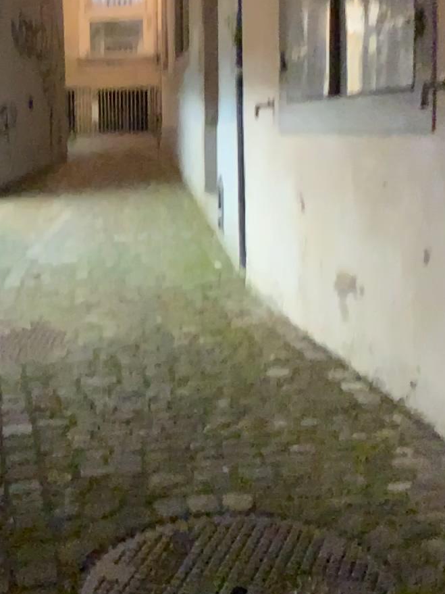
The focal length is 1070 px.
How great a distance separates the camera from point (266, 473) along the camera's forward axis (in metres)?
3.02

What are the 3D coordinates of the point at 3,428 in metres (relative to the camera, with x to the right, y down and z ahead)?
(-0.69, 0.41, 3.37)

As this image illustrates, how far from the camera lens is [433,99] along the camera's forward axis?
3151 mm

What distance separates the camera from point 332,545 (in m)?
2.63

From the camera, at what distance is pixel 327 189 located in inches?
160

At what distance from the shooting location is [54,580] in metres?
2.47

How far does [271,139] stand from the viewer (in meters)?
4.77

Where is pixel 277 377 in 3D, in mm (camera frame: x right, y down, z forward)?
(190, 283, 3857)

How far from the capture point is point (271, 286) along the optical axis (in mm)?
4879

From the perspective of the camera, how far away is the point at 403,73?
3348 millimetres

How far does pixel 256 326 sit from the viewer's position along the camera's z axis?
4.54 metres
